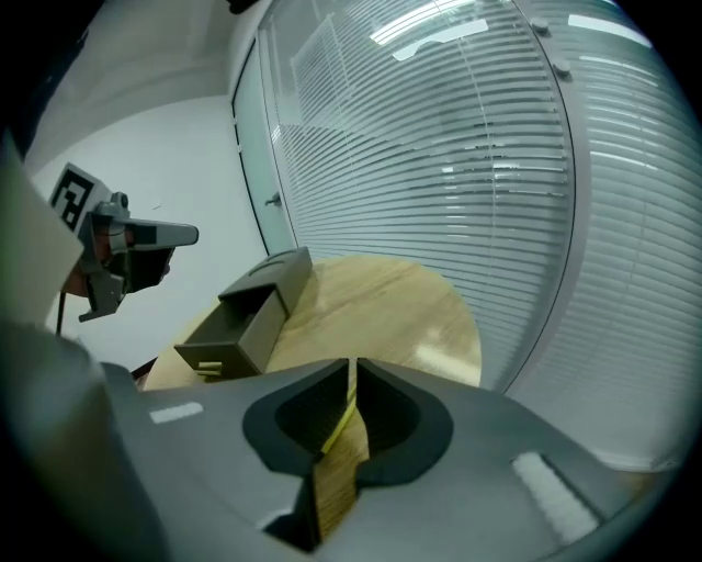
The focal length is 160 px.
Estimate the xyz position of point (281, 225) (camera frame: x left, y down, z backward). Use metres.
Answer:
(0.496, -0.367, -1.069)

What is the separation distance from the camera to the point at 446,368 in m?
0.135

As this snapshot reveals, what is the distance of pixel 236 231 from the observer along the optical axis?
142.1 centimetres

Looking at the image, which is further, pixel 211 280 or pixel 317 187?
pixel 211 280

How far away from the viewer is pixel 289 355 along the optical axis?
7.26 inches

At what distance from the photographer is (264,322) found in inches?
7.24

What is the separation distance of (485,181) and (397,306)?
0.319m

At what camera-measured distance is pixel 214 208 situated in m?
1.235

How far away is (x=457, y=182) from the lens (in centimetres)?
29.9

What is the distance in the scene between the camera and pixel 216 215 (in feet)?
4.156

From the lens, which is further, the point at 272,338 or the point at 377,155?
the point at 377,155

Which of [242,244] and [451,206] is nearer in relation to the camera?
[451,206]

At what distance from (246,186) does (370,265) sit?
67.11 inches

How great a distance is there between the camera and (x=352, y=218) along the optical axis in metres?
0.568

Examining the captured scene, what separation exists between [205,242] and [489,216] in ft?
6.462

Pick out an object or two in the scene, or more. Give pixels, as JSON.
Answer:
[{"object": "open drawer", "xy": [225, 336]}, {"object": "knife", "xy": [343, 419]}]

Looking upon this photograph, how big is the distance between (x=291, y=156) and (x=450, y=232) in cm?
76.8

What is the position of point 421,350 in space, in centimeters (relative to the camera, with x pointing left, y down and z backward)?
(-7.2, 7.6, -15.9)
